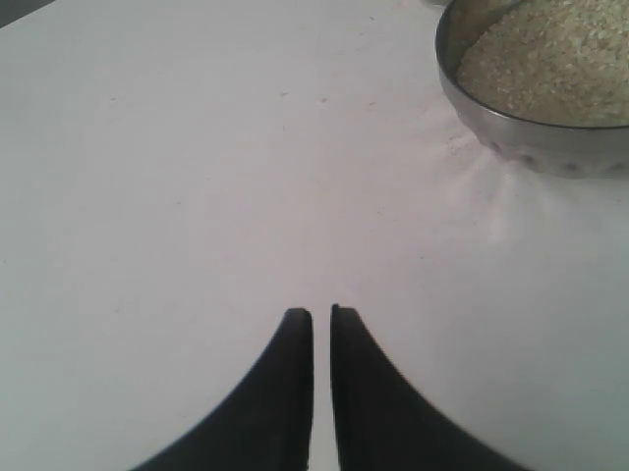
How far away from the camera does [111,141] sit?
506 millimetres

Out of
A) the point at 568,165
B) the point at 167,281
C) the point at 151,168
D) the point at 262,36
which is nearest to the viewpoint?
the point at 568,165

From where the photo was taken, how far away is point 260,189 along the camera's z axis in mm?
414

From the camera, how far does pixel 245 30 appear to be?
0.564 metres

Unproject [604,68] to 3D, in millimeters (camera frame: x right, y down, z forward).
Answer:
(208, -104, 349)

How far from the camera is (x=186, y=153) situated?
1.526 ft

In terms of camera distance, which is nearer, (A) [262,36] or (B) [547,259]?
(B) [547,259]

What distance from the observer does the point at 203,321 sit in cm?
34.5

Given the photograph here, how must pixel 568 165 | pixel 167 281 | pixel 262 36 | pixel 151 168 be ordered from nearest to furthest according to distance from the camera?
pixel 568 165 < pixel 167 281 < pixel 151 168 < pixel 262 36

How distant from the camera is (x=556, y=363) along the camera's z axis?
269 millimetres

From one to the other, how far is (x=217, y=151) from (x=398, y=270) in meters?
0.216

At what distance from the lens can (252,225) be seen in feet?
1.288

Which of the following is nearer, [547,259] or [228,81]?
[547,259]

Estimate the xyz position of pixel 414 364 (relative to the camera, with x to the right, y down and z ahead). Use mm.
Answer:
(60, 90, 289)

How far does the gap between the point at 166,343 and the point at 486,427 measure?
212 millimetres

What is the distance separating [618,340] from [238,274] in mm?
246

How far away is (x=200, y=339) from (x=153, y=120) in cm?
26.9

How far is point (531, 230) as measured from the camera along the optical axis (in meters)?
0.327

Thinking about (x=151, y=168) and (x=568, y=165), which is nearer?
(x=568, y=165)

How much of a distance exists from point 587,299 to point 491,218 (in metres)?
0.080

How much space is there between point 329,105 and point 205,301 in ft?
0.708

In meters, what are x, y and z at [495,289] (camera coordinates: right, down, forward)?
(0.115, 0.048, 0.306)

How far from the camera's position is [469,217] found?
34.7 centimetres
